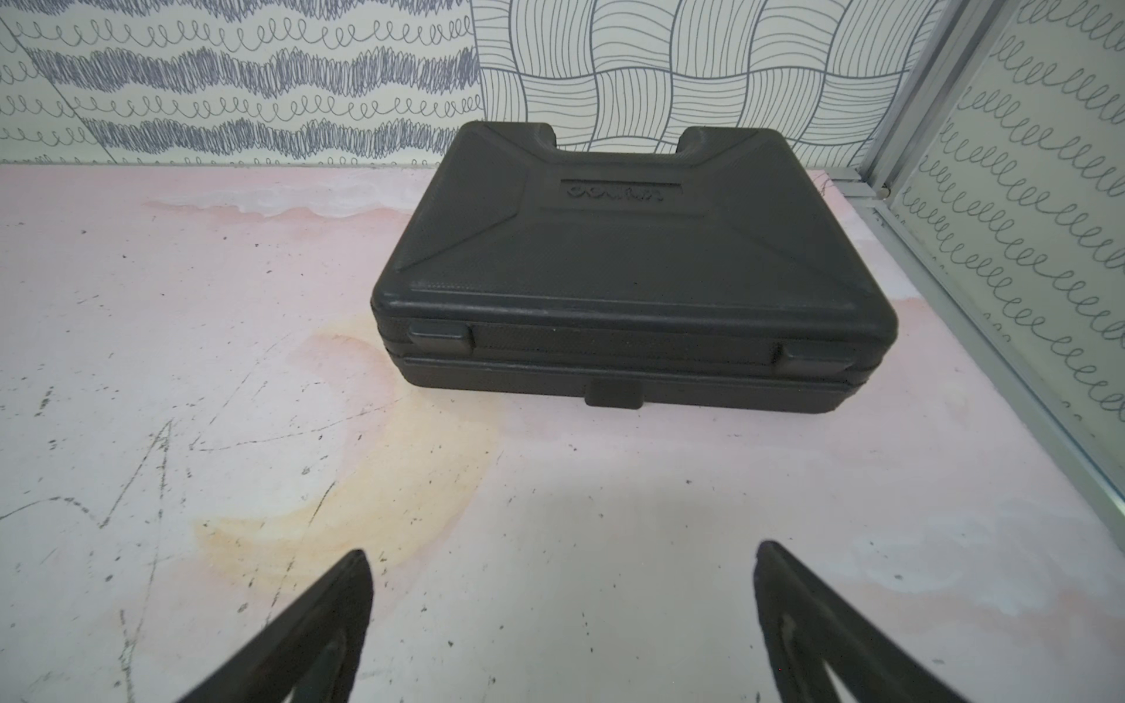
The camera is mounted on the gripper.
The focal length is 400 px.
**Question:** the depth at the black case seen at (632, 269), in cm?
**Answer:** The black case seen at (632, 269) sits about 18.0 centimeters away.

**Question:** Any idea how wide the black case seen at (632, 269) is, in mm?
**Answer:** About 145 millimeters across.

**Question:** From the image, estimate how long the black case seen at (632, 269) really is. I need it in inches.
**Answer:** 8.7 inches, roughly.

